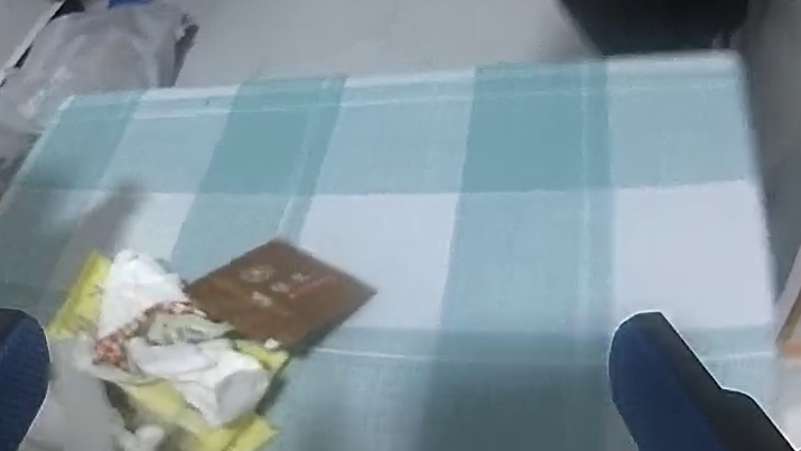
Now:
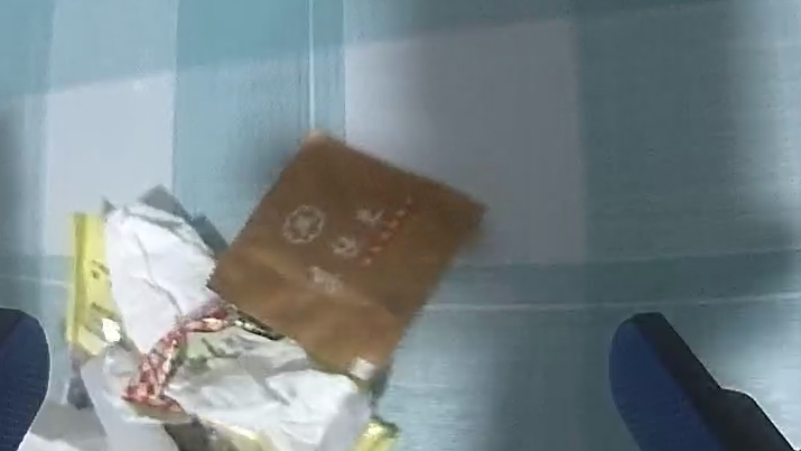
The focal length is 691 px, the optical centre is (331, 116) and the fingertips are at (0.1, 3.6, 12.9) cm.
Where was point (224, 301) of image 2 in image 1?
[188, 299]
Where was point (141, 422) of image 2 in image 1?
[97, 367]
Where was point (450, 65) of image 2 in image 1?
[375, 212]
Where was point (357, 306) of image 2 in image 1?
[279, 314]
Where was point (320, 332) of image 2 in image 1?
[249, 322]
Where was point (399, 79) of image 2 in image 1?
[340, 215]
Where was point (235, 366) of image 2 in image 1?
[181, 339]
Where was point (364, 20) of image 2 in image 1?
[328, 182]
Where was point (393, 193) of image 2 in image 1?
[320, 271]
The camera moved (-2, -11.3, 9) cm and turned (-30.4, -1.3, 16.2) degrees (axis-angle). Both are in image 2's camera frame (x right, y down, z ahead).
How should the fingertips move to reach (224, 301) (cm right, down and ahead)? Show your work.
In image 1: (188, 299)
Lens distortion: small
Corrected for the turn = (188, 299) rotated by (30.4, 1.3, -16.2) degrees = (209, -41)
Parallax in y = -41 - 301 = -342 px
Pixels from centre = -41 - 116 = -157 px
Depth = (focal length * move down - pixels from centre * move ahead) / parallax = (691 * (-11.3) - (-157) * 9) / (-342) = (-7808.3 - (-1413)) / (-342) = -6395.3 / (-342) = 18.7 cm
Right of the camera ~ -3.0 cm
Down from the camera ~ 5.2 cm
Offset = (right, down, depth) - fingertips = (-3.0, 5.2, 18.7) - (0.1, 3.6, 12.9) = (-3.1, 1.6, 5.8) cm
Is that point where the fingertips would close? no
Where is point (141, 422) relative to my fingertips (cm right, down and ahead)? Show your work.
In image 1: (97, 367)
Lens distortion: large, but it mostly cancels out here
Corrected for the turn = (97, 367) rotated by (30.4, 1.3, -16.2) degrees = (152, 42)
Parallax in y = 42 - 422 = -380 px
Pixels from centre = 42 - 116 = -74 px
Depth = (focal length * move down - pixels from centre * move ahead) / parallax = (691 * (-11.3) - (-74) * 9) / (-380) = (-7808.3 - (-666)) / (-380) = -7142.3 / (-380) = 18.8 cm
Right of the camera ~ -5.7 cm
Down from the camera ~ 9.2 cm
Offset = (right, down, depth) - fingertips = (-5.7, 9.2, 18.8) - (0.1, 3.6, 12.9) = (-5.8, 5.6, 5.9) cm
Is that point where the fingertips would close? no
